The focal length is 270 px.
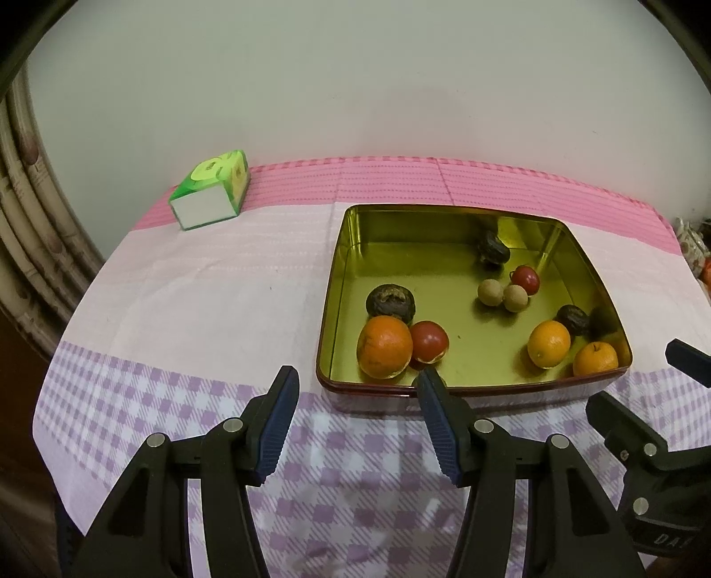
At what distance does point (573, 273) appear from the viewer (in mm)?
214

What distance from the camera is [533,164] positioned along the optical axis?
393mm

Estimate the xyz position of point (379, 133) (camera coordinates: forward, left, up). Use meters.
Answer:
(0.402, -0.038, 0.281)

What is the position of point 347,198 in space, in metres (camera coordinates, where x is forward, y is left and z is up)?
(0.350, 0.012, 0.135)

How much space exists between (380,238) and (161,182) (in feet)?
1.817

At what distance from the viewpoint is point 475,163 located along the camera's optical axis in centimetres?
40.9

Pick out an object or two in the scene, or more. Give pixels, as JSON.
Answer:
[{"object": "gold tin tray", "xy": [338, 285]}]

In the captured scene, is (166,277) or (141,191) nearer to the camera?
(166,277)

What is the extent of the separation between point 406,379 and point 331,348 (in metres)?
0.058

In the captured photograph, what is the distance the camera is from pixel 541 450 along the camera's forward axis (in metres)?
0.062

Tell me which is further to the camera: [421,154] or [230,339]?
[421,154]

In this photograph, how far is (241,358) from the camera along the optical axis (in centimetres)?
21.0

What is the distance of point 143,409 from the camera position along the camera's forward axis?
6.99 inches

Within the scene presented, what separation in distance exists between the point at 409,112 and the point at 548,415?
0.451m

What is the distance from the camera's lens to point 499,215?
9.43 inches

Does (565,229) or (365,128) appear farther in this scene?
(365,128)

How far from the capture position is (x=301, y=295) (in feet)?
0.813

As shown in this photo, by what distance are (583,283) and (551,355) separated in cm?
10.0
